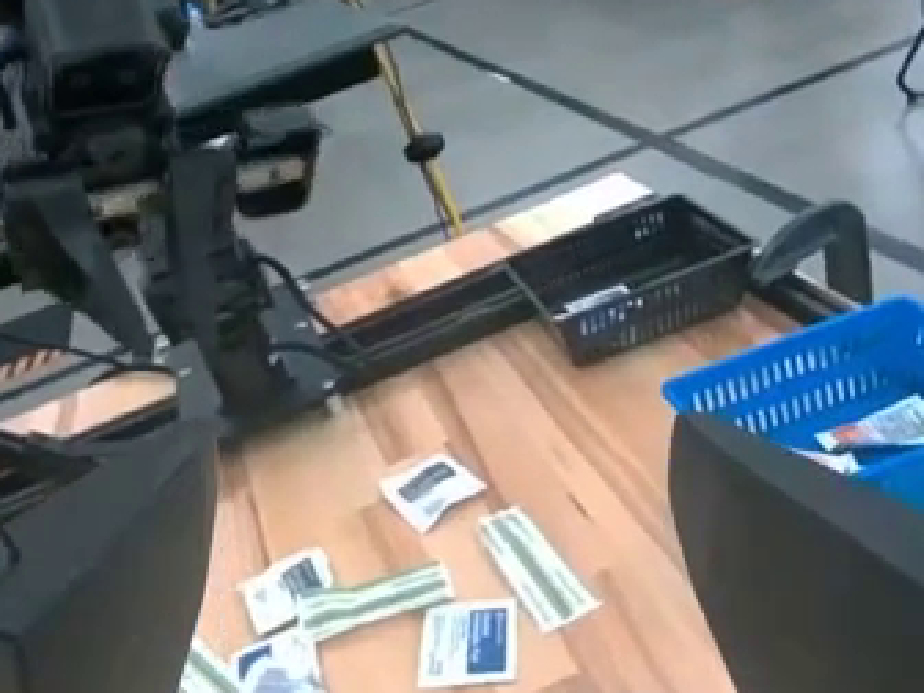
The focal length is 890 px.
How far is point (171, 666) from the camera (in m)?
0.09
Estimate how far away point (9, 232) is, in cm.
34.5
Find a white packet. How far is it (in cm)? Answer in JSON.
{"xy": [433, 485], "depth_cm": 57.0}
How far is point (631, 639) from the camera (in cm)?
43.1
